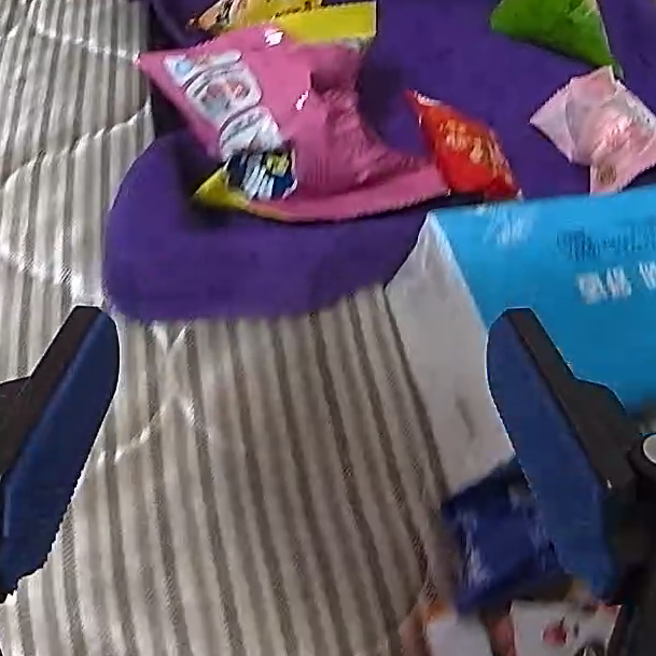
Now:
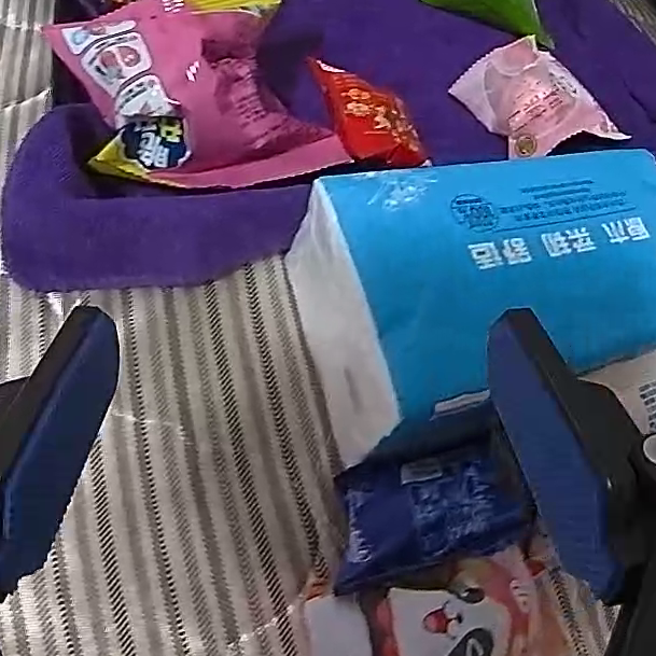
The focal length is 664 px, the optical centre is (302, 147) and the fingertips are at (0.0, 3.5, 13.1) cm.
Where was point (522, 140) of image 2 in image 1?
[604, 171]
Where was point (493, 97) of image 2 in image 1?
[575, 128]
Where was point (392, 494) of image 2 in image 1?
[505, 517]
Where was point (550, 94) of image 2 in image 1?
[630, 125]
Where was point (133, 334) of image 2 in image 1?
[241, 365]
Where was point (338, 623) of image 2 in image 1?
[460, 641]
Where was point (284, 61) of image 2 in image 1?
[379, 93]
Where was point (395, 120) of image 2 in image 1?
[490, 152]
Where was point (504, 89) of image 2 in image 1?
[585, 121]
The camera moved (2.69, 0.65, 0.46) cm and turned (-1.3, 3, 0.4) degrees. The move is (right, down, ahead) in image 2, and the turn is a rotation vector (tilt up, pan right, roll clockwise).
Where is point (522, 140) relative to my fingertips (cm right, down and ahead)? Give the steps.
Same point in image 1: (604, 171)
Lens distortion: too large to triangulate
Estimated depth: about 30.2 cm
Right of the camera: about 10.4 cm
Down from the camera: about -0.3 cm
Offset = (right, down, depth) - fingertips = (10.4, -0.3, 30.2) - (0.0, 3.5, 13.1) = (10.4, -3.8, 17.1) cm
Between the fingers? no
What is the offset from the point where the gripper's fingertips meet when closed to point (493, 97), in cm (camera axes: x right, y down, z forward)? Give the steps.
Same point in image 1: (575, 128)
Lens distortion: too large to triangulate
Estimated depth: about 31.8 cm
Right of the camera: about 9.4 cm
Down from the camera: about -2.5 cm
Offset = (right, down, depth) - fingertips = (9.4, -2.5, 31.8) - (0.0, 3.5, 13.1) = (9.4, -6.0, 18.7) cm
Between the fingers? no
